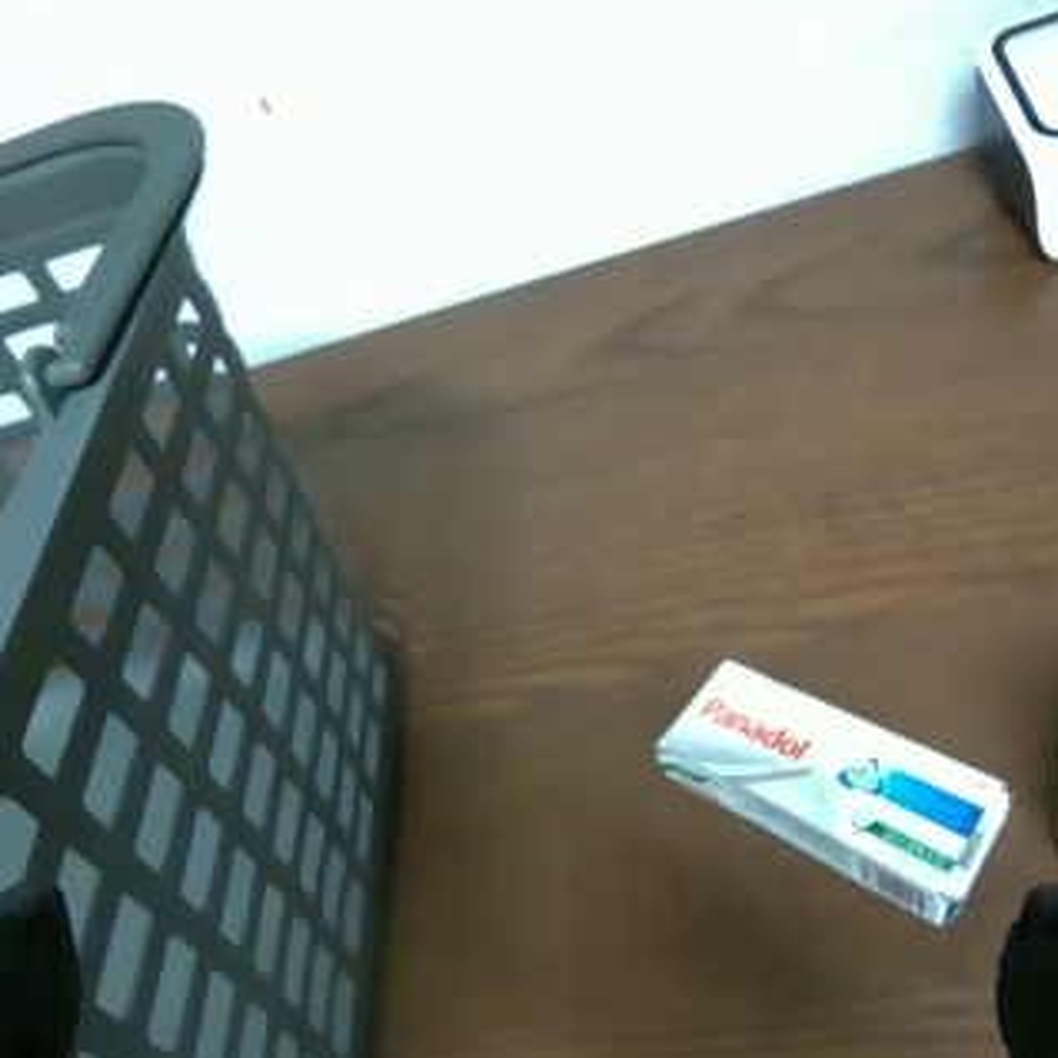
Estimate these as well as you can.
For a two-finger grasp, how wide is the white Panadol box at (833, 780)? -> ~2.0 in.
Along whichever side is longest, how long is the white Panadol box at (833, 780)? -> ~4.7 in.
